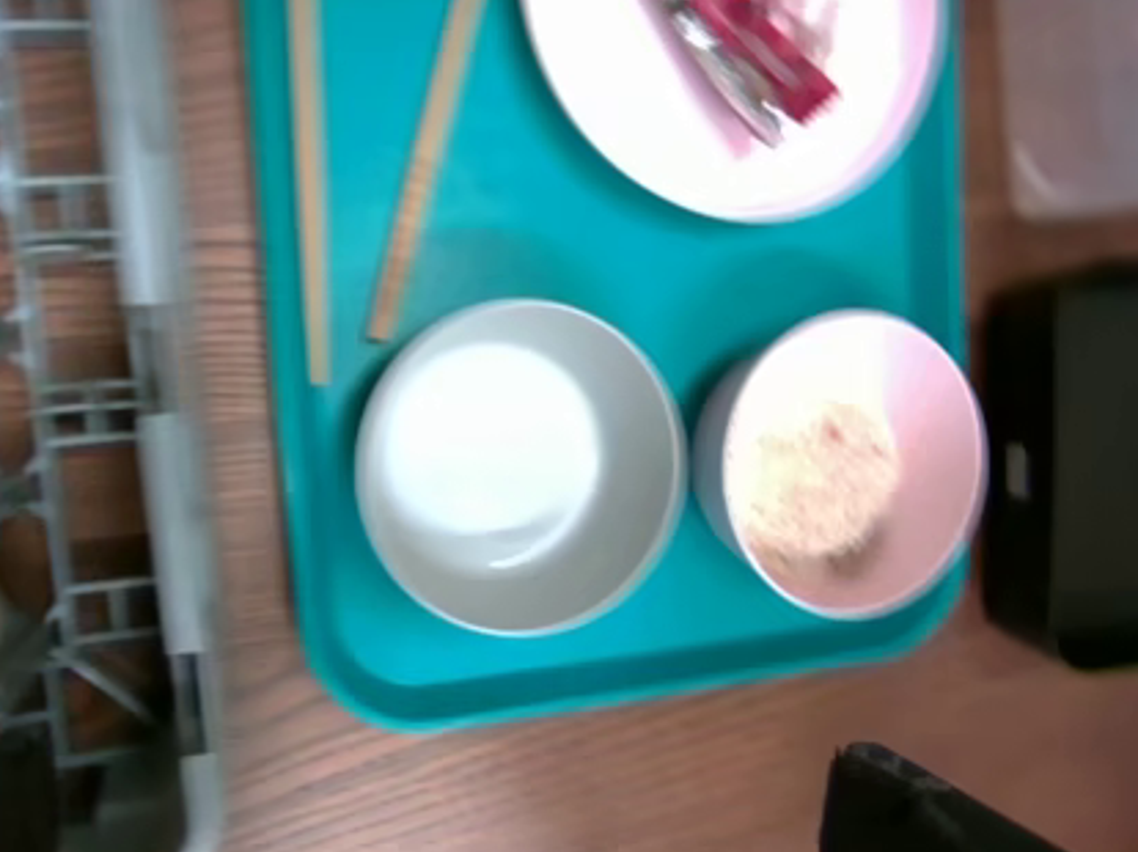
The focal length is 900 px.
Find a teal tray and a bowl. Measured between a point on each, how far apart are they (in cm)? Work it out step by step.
Teal tray: at (548, 229), depth ≈ 36.3 cm
Bowl: at (518, 435), depth ≈ 35.9 cm
Gap across the image ≈ 8.5 cm
Depth gap = 36.3 - 35.9 = 0.4 cm
Total distance = sqrt(gap across the image^2 + depth gap^2) = sqrt(8.5^2 + 0.4^2) = 8.5 cm
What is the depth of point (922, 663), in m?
0.426
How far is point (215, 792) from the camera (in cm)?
24.7
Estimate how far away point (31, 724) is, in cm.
31.4
